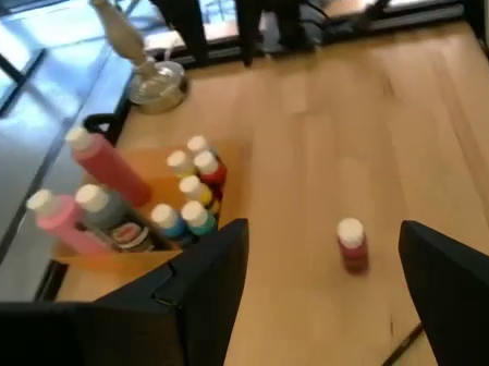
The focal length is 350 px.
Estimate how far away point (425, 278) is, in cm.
8.9
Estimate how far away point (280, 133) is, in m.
0.623
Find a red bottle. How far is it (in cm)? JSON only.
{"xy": [95, 154], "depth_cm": 48.7}
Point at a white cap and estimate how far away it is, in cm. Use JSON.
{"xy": [349, 230], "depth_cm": 37.8}
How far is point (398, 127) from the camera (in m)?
0.574
